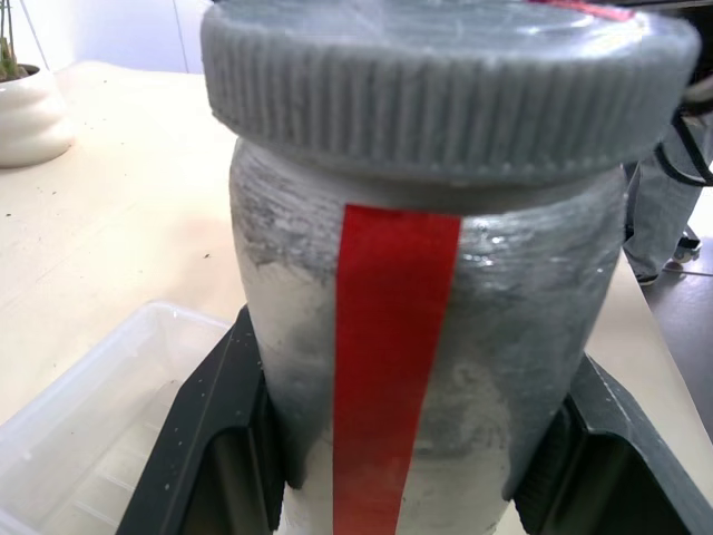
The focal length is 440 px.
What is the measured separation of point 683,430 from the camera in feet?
0.719

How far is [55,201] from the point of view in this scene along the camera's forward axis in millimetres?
389

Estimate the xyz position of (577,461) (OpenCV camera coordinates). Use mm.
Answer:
(31, 27, 61)

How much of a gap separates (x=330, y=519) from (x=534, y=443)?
0.034 meters

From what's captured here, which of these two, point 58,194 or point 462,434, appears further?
point 58,194

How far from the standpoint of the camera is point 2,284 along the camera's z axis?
0.295 m

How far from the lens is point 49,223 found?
1.176ft

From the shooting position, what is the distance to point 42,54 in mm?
699

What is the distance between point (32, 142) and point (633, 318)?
55.0 centimetres

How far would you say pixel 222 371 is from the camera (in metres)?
0.067

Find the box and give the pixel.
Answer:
(78, 447)

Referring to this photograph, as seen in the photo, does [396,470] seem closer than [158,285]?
Yes

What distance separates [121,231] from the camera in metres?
0.350

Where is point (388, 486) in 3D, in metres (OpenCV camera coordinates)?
(0.004, 0.031, 0.061)

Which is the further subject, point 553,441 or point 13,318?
point 13,318

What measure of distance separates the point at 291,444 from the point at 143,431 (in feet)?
0.599

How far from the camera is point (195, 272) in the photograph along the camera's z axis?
12.12 inches

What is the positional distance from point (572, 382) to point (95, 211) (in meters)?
0.410
